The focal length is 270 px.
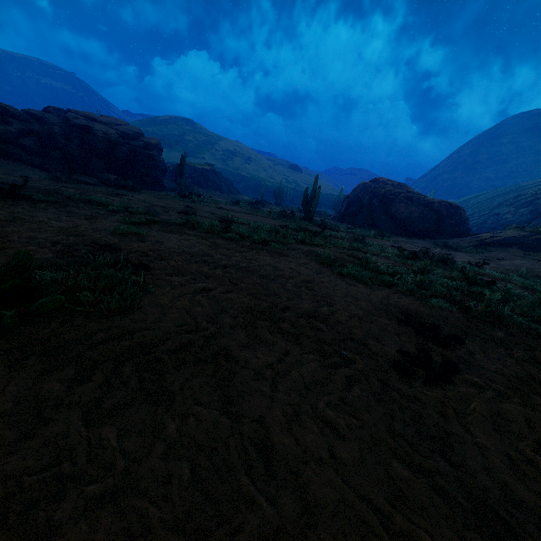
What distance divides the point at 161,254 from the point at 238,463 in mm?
3987

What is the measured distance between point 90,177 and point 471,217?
50474 millimetres

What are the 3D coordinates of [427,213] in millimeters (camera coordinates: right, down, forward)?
(12228, -4449, 21094)

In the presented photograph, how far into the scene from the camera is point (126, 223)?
678 cm

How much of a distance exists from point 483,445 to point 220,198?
28.8 metres

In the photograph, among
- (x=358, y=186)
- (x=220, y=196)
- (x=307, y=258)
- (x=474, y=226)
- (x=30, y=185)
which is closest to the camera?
(x=307, y=258)

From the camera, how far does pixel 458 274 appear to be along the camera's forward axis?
8281 mm

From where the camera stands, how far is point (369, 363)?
2.54 meters

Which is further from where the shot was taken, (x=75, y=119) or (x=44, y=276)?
(x=75, y=119)

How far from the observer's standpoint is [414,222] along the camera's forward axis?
21547 mm

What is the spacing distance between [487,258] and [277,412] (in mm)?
18211

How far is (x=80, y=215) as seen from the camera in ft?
22.5

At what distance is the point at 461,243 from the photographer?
1869cm

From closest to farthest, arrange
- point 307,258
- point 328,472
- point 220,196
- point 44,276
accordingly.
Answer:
point 328,472, point 44,276, point 307,258, point 220,196

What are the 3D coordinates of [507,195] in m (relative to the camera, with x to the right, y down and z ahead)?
(40.02, -12.63, 45.66)

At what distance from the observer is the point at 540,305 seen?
568cm

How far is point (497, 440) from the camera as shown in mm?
1886

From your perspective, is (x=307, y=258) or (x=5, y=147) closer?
(x=307, y=258)

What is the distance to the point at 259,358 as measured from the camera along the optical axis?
2.27 metres

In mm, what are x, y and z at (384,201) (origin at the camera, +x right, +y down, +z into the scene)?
(9890, -5993, 23531)

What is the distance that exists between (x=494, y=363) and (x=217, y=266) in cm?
396

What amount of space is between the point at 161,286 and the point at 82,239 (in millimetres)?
2519

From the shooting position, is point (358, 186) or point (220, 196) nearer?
point (358, 186)
